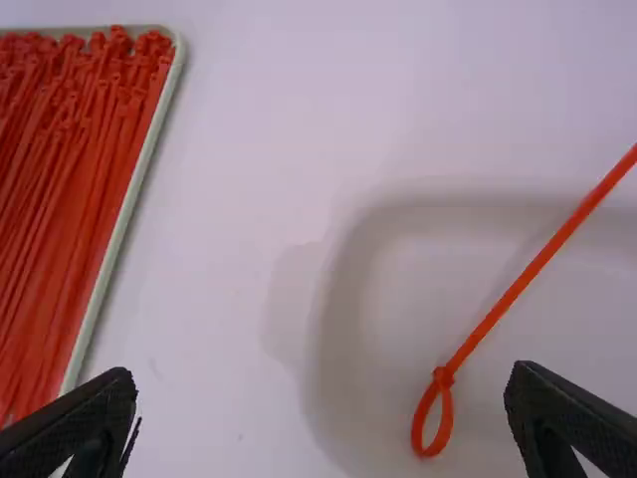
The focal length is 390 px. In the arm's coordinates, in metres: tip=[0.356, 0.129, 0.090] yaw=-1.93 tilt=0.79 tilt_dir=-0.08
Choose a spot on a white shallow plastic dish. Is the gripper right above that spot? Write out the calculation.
White shallow plastic dish: at (133, 30)
Spot straight below the gripper: (386, 373)
Error right in the image ≈ -0.193 m
Error up in the image ≈ 0.274 m
Image right, in the arm's axes = (cos(yaw), sin(yaw)) = (cos(-1.93), sin(-1.93)) = (-0.352, -0.936)
Image up, in the arm's axes = (-sin(yaw), cos(yaw)) = (0.936, -0.352)
Move = error right × image right + error up × image up = -0.193 × (-0.352, -0.936) + 0.274 × (0.936, -0.352) = (0.324, 0.084) m
Goal = tip + move = (0.356, 0.129) + (0.324, 0.084) = (0.680, 0.213) m
Length of the move = √(0.324² + 0.084²) = 0.335 m
Lined up (within 0.02 m)? 0.335 ≥ 0.02, so no
